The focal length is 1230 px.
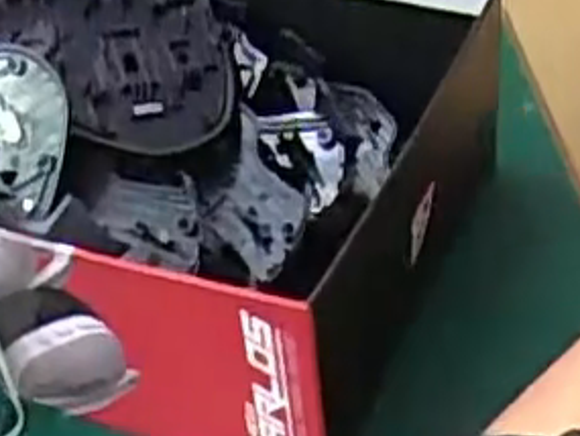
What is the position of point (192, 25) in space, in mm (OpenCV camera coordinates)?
(-39, -78, 501)

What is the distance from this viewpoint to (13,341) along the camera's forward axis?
1.391 feet

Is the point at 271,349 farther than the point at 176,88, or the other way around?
the point at 176,88

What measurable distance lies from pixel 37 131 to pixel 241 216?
7.9cm

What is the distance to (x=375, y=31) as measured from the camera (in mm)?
502

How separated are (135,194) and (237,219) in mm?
38

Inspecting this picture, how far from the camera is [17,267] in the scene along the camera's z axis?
15.65 inches

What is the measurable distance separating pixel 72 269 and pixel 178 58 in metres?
0.142

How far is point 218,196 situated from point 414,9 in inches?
4.39

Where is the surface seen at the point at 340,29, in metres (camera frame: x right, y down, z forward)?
(0.021, -0.077, 0.507)

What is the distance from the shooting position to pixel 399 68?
50.6 centimetres

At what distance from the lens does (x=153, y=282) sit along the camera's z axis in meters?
0.367

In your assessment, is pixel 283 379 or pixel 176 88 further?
pixel 176 88

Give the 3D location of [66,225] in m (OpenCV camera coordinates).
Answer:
(-0.068, 0.002, 0.378)

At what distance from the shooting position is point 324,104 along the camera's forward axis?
18.33 inches

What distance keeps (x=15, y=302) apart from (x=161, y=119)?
0.092 meters

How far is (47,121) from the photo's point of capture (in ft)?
1.447

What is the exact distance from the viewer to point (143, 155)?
45.0cm

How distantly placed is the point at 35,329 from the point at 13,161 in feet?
0.222

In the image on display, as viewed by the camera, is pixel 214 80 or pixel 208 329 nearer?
pixel 208 329

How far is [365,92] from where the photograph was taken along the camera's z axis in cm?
51.0
